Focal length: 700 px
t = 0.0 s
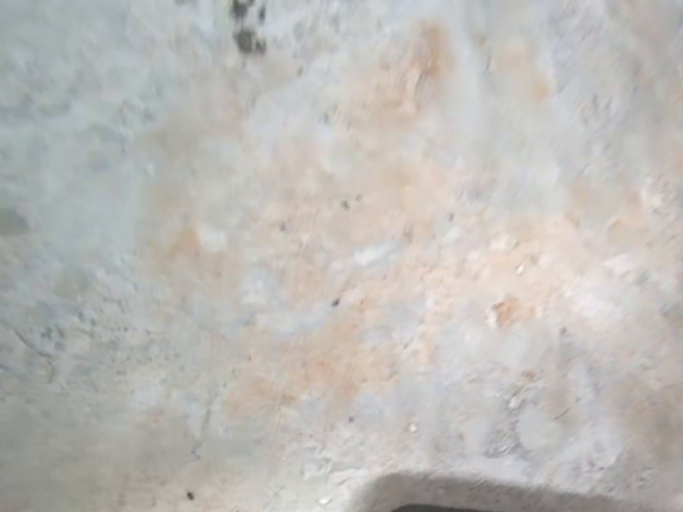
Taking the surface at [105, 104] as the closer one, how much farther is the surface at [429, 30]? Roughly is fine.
about 32 millimetres
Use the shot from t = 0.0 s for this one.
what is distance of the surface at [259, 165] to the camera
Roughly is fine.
about 169 millimetres
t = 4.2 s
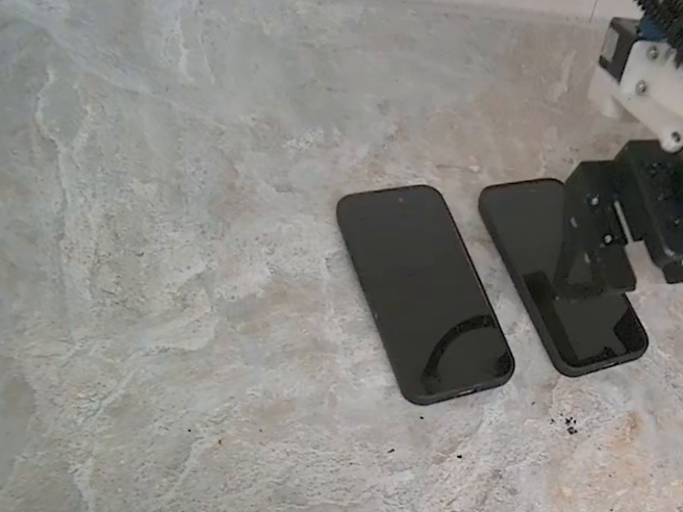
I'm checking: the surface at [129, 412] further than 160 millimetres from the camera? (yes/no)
yes
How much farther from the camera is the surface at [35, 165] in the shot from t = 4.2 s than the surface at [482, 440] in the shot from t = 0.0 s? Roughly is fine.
313 millimetres
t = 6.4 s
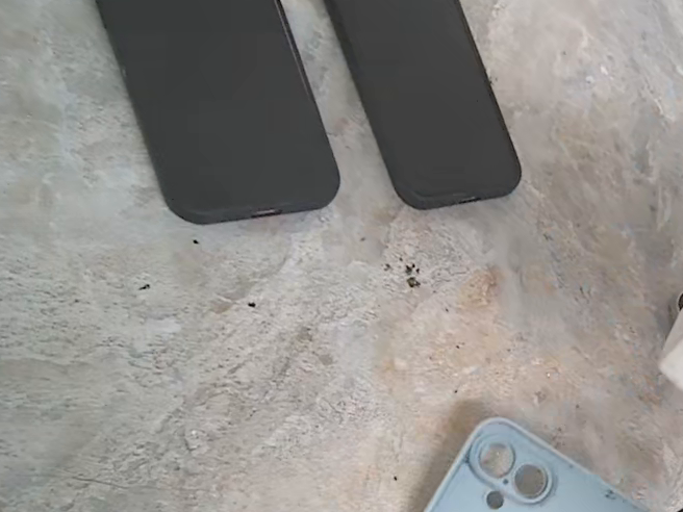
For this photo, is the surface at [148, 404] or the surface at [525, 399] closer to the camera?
the surface at [148, 404]
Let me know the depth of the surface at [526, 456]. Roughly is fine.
about 304 millimetres
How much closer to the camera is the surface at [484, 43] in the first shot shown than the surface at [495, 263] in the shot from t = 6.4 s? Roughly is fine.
165 millimetres
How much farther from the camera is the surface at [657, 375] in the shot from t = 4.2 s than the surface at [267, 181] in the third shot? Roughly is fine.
102 millimetres
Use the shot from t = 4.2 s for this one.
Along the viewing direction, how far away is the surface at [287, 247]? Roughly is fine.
about 475 millimetres
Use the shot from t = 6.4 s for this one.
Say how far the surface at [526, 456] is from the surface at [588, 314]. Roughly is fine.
about 101 millimetres
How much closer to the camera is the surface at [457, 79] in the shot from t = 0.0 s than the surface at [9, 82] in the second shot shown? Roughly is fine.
344 millimetres
